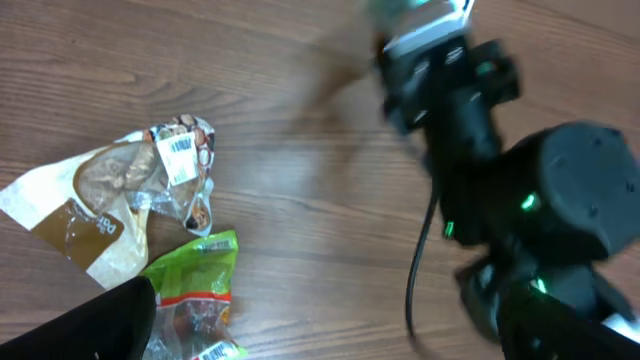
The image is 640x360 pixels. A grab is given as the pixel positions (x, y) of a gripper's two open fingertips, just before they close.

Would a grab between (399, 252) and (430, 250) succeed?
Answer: Yes

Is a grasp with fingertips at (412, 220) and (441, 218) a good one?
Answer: No

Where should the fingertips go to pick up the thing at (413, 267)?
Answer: [[400, 264], [425, 262]]

